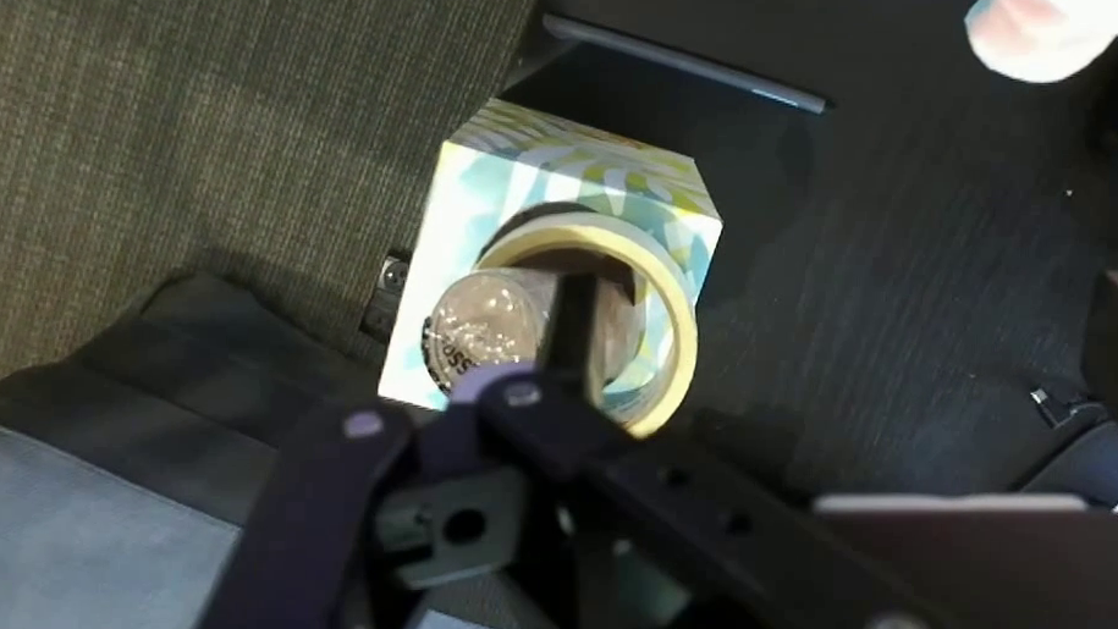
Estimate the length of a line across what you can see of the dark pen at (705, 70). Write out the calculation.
True size: about 15.3 cm
Edges: (542, 22), (826, 106)
Size in pixels = sqrt((826 - 542)^2 + (106 - 22)^2) = 296 px
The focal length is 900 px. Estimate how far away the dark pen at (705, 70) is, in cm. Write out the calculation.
Depth = focal length * true size / size in pixels = 900 * 15.3 / 296 = 46.5 cm
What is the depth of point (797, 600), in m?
0.073
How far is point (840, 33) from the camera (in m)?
0.468
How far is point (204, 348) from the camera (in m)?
1.075
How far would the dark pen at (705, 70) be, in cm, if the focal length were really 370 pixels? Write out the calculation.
Depth = focal length * true size / size in pixels = 370 * 15.3 / 296 = 19.1 cm
